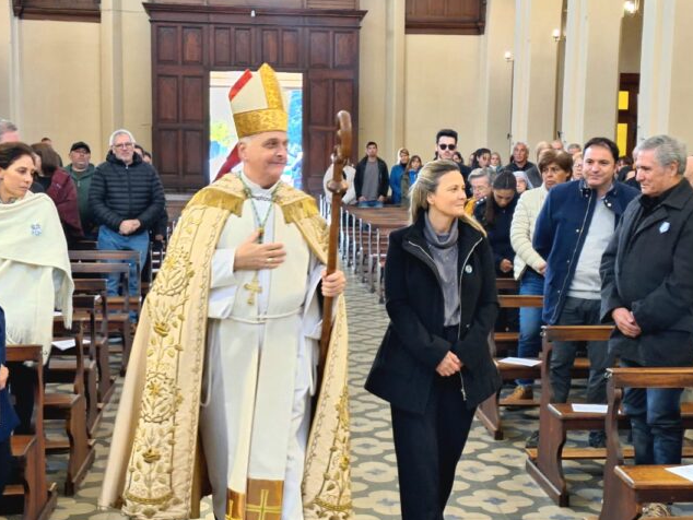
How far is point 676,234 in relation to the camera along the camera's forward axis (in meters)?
4.17

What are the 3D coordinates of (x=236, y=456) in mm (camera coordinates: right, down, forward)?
(-397, 710, 3538)

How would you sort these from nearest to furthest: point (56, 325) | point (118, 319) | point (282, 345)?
1. point (282, 345)
2. point (56, 325)
3. point (118, 319)

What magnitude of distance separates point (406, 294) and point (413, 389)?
372 millimetres

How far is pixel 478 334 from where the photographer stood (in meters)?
3.79

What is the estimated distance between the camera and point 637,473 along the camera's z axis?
12.7ft

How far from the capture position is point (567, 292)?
5.35 metres

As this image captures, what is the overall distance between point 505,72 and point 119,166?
12.7 m

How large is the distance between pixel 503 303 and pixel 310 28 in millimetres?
14363

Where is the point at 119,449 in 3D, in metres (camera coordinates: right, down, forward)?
(-0.84, 0.70, 3.61)

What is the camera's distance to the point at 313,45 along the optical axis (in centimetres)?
1959

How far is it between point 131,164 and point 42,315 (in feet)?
12.6

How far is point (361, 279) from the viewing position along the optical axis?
1297cm

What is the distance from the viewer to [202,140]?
19.5 meters

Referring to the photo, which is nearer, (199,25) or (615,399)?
(615,399)

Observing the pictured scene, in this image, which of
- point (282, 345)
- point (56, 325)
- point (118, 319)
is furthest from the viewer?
point (118, 319)

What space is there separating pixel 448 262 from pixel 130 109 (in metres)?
17.1

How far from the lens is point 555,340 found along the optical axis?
4979 mm

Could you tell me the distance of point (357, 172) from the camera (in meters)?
17.8

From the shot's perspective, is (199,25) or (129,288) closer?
(129,288)

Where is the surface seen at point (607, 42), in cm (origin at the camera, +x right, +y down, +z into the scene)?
(352, -294, 1311)

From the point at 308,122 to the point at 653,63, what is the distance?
383 inches

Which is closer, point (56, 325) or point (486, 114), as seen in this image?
point (56, 325)
